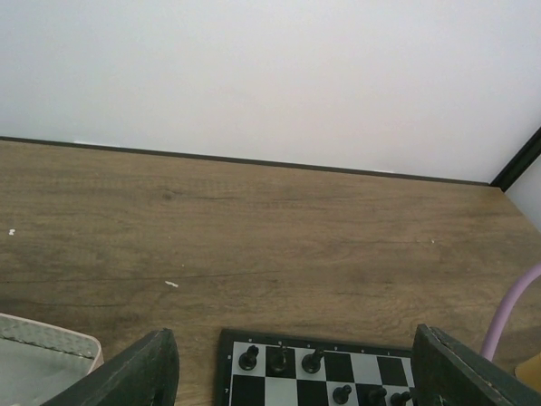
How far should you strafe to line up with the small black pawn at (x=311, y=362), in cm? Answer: Right 1.7 centimetres
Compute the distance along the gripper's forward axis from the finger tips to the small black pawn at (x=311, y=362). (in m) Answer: 0.192 metres
